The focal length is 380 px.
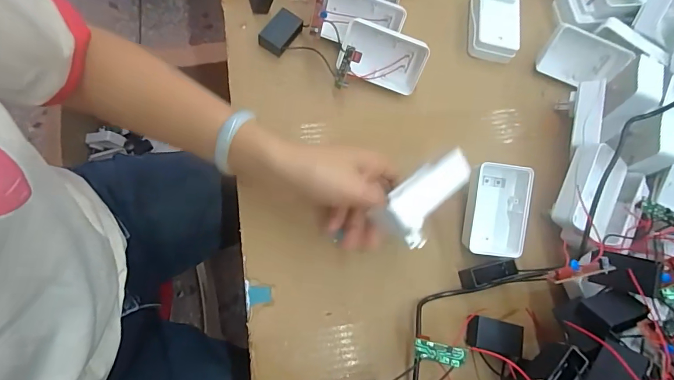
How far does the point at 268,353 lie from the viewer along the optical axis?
34.3 cm

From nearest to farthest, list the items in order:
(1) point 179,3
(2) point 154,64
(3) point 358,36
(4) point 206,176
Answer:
(2) point 154,64 < (3) point 358,36 < (4) point 206,176 < (1) point 179,3

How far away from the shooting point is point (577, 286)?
35.7cm

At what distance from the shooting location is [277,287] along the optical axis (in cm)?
36.1

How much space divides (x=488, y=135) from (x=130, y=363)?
1.682 ft

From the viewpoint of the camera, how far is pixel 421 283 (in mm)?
375

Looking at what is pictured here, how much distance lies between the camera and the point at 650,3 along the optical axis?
0.454m

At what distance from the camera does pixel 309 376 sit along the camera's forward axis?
0.344 meters

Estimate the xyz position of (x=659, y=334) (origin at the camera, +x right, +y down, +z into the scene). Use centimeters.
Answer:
(25.7, 11.5, 30.5)

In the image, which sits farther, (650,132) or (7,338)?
(650,132)

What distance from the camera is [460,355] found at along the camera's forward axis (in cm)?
32.5

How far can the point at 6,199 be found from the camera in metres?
0.224

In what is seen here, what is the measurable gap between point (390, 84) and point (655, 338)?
33.0 cm

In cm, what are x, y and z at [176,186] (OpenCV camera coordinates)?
(-21.1, -0.5, 50.2)

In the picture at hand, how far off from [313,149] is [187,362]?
1.145 ft

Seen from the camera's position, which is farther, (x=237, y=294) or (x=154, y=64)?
(x=237, y=294)

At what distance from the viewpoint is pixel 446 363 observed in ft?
1.067

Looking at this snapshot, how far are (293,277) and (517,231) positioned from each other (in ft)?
0.749

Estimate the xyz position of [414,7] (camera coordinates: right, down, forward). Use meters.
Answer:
(0.097, -0.226, 0.475)

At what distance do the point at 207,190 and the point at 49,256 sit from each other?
246 mm

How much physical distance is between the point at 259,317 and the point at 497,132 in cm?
32.8

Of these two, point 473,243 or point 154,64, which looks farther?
point 473,243

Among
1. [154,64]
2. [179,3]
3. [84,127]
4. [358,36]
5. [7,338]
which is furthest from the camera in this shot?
[179,3]
